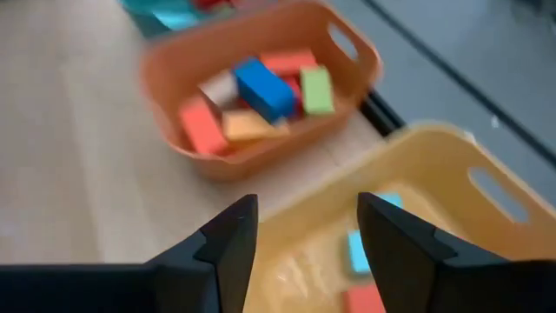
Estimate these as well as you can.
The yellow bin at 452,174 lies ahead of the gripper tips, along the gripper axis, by 4.5 in.
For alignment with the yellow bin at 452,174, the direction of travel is right.
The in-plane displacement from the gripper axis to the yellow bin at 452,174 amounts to 5.1 in right and 1.5 in down.
